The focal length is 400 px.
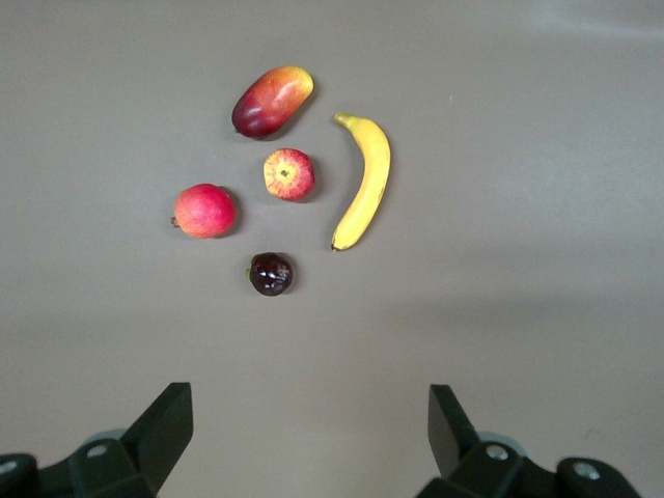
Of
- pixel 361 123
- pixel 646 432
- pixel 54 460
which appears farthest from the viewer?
pixel 54 460

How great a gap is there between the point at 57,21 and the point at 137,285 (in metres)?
0.40

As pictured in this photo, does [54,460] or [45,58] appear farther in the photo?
[54,460]

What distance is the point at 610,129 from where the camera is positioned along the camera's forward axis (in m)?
0.55

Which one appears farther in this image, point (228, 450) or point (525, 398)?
point (228, 450)

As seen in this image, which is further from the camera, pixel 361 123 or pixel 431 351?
pixel 431 351

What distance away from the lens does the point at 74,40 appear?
584 mm

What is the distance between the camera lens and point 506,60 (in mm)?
550

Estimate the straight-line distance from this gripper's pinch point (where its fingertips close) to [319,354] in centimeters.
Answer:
44.6

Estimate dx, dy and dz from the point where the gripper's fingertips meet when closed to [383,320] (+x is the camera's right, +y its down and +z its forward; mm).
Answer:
(81, 35, 426)

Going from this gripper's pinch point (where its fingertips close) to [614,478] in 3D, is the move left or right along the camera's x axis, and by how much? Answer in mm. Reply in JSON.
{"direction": "right", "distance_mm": 75}

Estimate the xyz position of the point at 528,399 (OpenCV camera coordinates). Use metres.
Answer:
(0.284, 0.215, 0.586)

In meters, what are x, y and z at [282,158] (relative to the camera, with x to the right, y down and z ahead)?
(-0.067, -0.122, 0.516)

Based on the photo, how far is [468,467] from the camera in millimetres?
99

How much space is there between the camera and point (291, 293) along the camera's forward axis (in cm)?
59.7

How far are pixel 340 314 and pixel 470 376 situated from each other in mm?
211

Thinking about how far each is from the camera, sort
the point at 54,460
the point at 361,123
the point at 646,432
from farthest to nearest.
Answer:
the point at 54,460, the point at 646,432, the point at 361,123

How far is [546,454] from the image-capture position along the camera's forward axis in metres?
0.59

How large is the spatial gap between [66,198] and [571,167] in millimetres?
738

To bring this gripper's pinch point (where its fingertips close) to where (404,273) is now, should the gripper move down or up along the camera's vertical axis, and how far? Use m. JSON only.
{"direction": "up", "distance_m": 0.033}

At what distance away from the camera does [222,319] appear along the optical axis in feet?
1.99

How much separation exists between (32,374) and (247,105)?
21.36 inches

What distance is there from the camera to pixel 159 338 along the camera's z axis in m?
0.62

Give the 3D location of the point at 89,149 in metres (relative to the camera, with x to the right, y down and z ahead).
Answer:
(-0.367, -0.155, 0.597)

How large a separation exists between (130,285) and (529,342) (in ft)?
1.97

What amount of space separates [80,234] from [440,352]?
57.1 cm

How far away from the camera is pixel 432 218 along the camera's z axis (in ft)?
1.88
